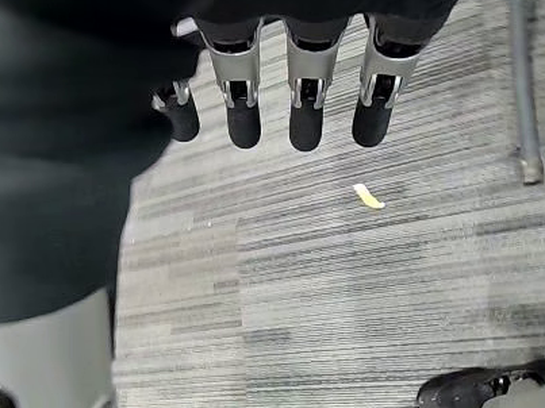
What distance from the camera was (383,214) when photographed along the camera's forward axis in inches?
25.61

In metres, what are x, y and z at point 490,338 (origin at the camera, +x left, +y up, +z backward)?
(-0.288, -0.178, -0.551)

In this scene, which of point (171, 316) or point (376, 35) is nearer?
point (376, 35)

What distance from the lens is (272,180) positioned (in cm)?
74.6

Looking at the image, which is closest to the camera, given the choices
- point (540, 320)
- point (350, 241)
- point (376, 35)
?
point (376, 35)

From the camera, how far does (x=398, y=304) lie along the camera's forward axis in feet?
1.997

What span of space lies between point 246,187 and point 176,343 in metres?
0.305

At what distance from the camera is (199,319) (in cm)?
73.7

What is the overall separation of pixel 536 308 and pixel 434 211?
180mm

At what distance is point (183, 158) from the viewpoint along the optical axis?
840 millimetres

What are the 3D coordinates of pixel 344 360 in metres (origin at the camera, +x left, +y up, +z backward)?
(-0.107, -0.233, -0.621)

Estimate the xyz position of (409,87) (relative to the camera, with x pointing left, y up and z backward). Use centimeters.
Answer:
(-21.7, 18.6, -68.4)

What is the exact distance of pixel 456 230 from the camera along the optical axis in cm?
60.1

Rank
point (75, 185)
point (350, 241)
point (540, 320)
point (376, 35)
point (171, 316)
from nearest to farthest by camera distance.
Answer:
point (75, 185) → point (376, 35) → point (540, 320) → point (350, 241) → point (171, 316)

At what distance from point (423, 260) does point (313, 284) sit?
0.173 meters

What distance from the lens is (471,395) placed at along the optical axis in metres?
0.508

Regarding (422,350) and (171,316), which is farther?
(171,316)

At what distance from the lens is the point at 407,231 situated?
62.8 centimetres

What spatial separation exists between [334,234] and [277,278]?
0.120 meters

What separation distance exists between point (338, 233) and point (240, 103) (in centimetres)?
51.9

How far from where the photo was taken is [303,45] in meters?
0.144

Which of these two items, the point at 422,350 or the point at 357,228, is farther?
the point at 357,228

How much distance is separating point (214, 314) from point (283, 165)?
0.285 m
